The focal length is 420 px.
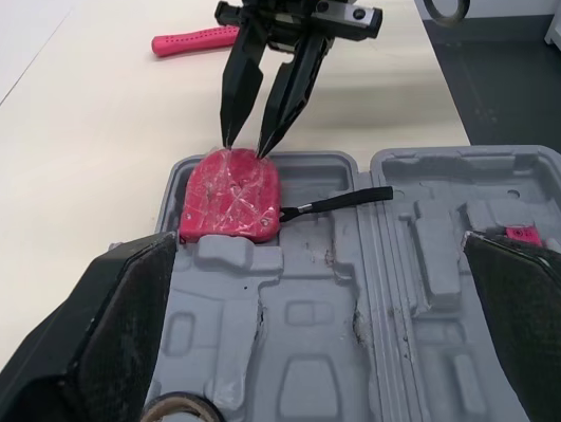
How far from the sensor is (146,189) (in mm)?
304

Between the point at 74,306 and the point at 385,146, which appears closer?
the point at 74,306

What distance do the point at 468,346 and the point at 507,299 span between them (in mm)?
129

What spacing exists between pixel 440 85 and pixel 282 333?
0.239 meters

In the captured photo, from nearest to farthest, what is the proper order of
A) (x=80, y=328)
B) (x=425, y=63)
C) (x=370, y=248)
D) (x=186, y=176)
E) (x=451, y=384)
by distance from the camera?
(x=80, y=328), (x=451, y=384), (x=370, y=248), (x=186, y=176), (x=425, y=63)

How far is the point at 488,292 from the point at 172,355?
6.42 inches

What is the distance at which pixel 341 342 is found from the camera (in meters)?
0.207

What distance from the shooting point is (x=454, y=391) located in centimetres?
18.4

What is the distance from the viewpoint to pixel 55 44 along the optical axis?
0.451m

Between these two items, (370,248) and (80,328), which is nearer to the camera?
(80,328)

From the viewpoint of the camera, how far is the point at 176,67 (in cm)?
39.5

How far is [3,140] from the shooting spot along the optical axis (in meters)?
0.356

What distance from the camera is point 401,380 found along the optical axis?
185mm

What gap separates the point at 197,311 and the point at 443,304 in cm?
12.6

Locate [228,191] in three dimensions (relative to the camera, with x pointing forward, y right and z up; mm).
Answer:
(252, -31, 11)

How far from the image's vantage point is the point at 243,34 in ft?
0.770

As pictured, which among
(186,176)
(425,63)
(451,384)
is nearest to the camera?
(451,384)

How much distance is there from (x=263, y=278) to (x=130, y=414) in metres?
0.161

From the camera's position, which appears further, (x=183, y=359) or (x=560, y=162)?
(x=560, y=162)

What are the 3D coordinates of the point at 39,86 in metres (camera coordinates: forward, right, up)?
(0.404, -0.233, 0.121)

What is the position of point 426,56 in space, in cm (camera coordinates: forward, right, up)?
(36.1, 12.7, 13.4)

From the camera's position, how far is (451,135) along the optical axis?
29.5cm
